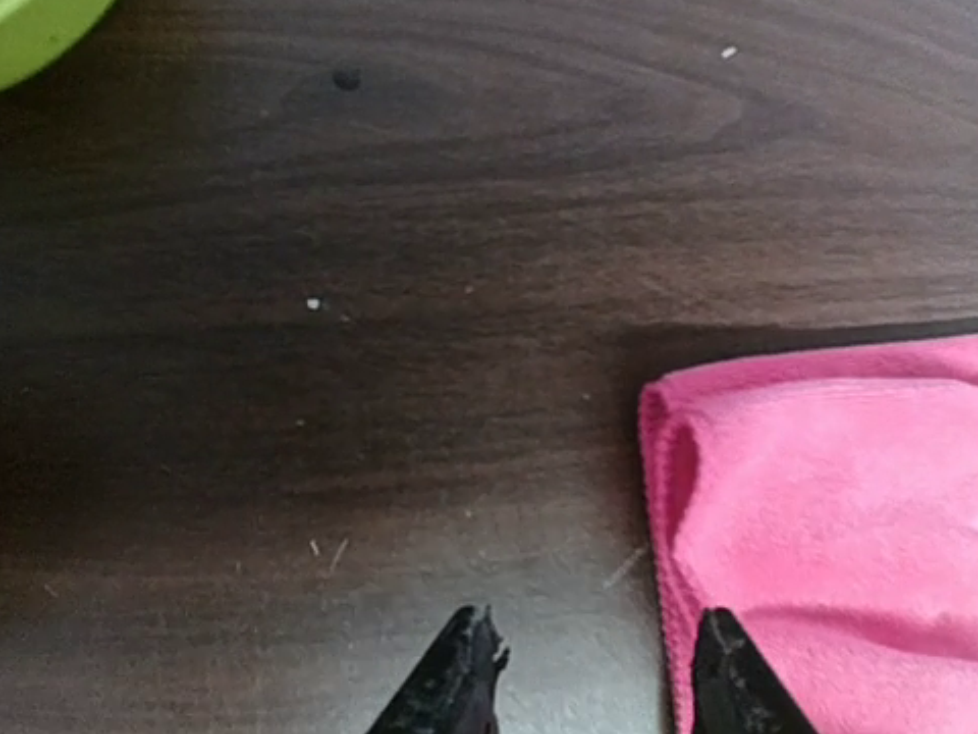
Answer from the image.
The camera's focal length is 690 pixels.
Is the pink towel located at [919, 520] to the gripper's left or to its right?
right

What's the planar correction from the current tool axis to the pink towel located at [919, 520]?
right by 9.9 centimetres and down by 5.3 centimetres

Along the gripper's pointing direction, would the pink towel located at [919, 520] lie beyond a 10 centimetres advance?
no

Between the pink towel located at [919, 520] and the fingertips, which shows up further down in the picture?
the fingertips

